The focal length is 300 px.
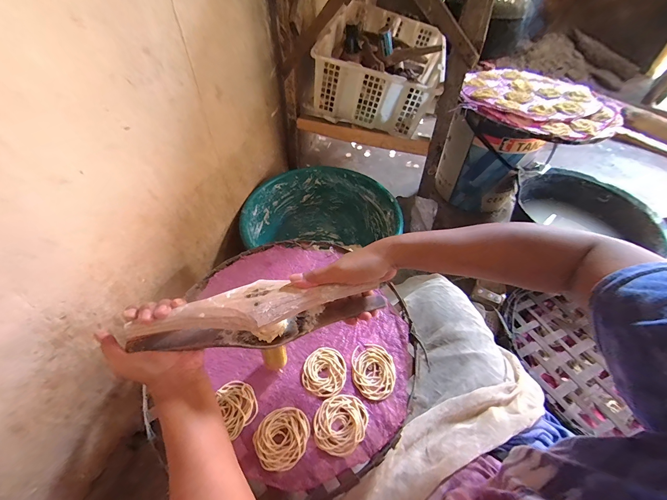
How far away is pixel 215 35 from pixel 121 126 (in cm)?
31.8

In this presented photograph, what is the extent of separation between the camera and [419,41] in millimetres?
1122

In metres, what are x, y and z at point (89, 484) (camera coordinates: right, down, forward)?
(-0.423, 0.407, 0.524)

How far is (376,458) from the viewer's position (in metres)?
0.392

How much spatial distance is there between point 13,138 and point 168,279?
1.115 feet

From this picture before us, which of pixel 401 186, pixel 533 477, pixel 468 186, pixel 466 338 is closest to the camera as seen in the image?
pixel 533 477

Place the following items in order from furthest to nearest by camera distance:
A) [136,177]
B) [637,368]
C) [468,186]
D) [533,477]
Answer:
[468,186] → [136,177] → [533,477] → [637,368]

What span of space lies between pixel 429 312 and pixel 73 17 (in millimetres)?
713

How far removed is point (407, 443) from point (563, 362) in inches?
19.77

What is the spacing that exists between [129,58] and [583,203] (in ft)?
4.363

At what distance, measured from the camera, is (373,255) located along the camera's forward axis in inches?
14.20

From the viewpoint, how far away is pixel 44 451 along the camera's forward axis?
0.438 meters

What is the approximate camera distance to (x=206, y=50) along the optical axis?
2.005 ft

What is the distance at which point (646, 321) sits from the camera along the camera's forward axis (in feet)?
0.809

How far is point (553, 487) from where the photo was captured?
253mm

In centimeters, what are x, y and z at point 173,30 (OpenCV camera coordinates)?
(-27.4, -37.6, 51.7)

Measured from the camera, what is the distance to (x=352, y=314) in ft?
1.377

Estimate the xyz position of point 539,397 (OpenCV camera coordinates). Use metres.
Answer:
(0.373, 0.267, 0.546)

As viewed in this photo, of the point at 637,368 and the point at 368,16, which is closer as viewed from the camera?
the point at 637,368

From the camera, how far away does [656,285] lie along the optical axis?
0.259 m

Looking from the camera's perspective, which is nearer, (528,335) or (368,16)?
(528,335)

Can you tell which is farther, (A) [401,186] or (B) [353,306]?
(A) [401,186]

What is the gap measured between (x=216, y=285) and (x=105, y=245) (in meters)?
0.182
